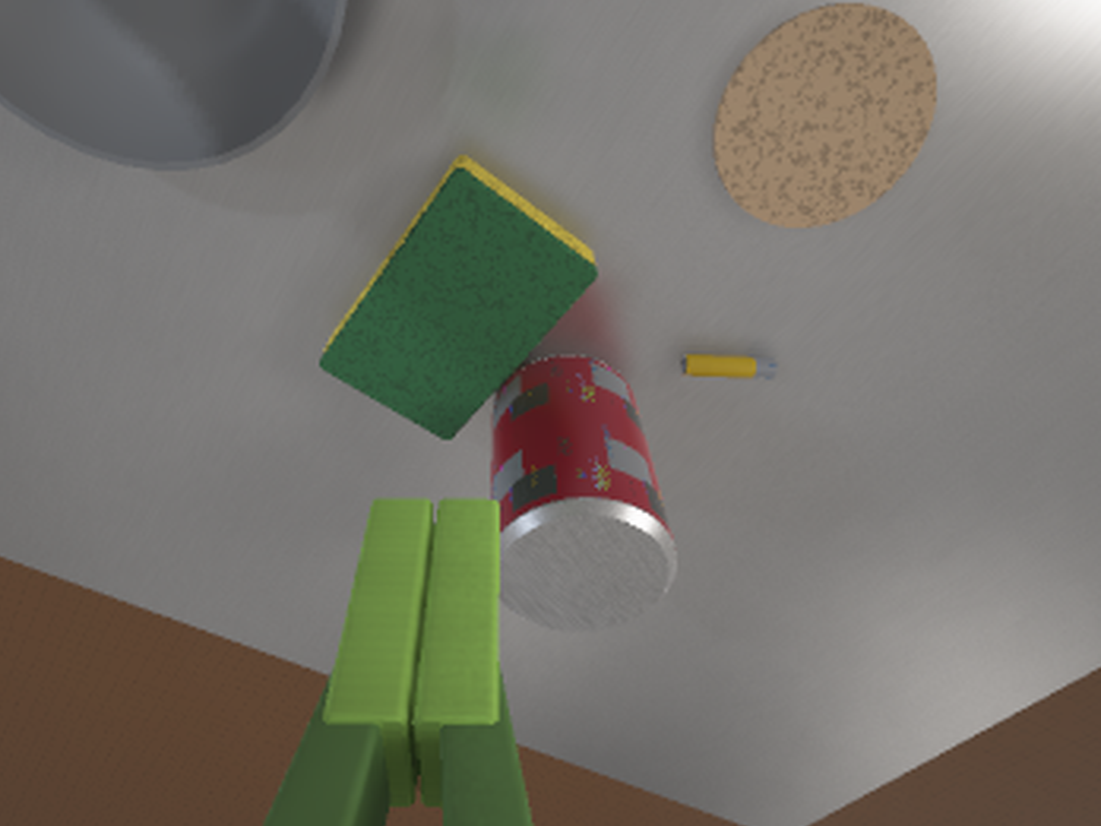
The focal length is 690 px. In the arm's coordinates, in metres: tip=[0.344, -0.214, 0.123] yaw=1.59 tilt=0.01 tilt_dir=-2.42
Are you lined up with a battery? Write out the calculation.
Battery: at (729, 365)
Spot straight below the gripper: (476, 210)
Gap right in the image ≈ 0.120 m
Gap up in the image ≈ -0.079 m
Image right, in the arm's axes = (cos(yaw), sin(yaw)) = (cos(1.59), sin(1.59)) = (-0.019, 1.000)
Image up, in the arm's axes = (-sin(yaw), cos(yaw)) = (-1.000, -0.019)
Move = gap right × image right + gap up × image up = 0.120 × (-0.019, 1.000) + (-0.079) × (-1.000, -0.019) = (0.077, 0.122) m
Goal = tip + move = (0.344, -0.214) + (0.077, 0.122) = (0.421, -0.092) m
Length of the move = √(0.077² + 0.122²) = 0.144 m
Lined up (within 0.02 m)? 0.144 ≥ 0.02, so no
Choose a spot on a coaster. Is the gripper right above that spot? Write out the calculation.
Coaster: at (824, 115)
Spot straight below the gripper: (476, 210)
Gap right in the image ≈ 0.138 m
Gap up in the image ≈ 0.033 m
Image right, in the arm's axes = (cos(yaw), sin(yaw)) = (cos(1.59), sin(1.59)) = (-0.019, 1.000)
Image up, in the arm's axes = (-sin(yaw), cos(yaw)) = (-1.000, -0.019)
Move = gap right × image right + gap up × image up = 0.138 × (-0.019, 1.000) + 0.033 × (-1.000, -0.019) = (-0.036, 0.137) m
Goal = tip + move = (0.344, -0.214) + (-0.036, 0.137) = (0.308, -0.077) m
Length of the move = √((-0.036)² + 0.137²) = 0.142 m
Lined up (within 0.02 m)? 0.142 ≥ 0.02, so no
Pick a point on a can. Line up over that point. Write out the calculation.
Can: at (577, 498)
Spot straight below the gripper: (476, 210)
Gap right in the image ≈ 0.039 m
Gap up in the image ≈ -0.079 m
Image right, in the arm's axes = (cos(yaw), sin(yaw)) = (cos(1.59), sin(1.59)) = (-0.019, 1.000)
Image up, in the arm's axes = (-sin(yaw), cos(yaw)) = (-1.000, -0.019)
Move = gap right × image right + gap up × image up = 0.039 × (-0.019, 1.000) + (-0.079) × (-1.000, -0.019) = (0.078, 0.041) m
Goal = tip + move = (0.344, -0.214) + (0.078, 0.041) = (0.422, -0.173) m
Length of the move = √(0.078² + 0.041²) = 0.088 m
Lined up before moving (within 0.02 m)? 0.088 ≥ 0.02, so no
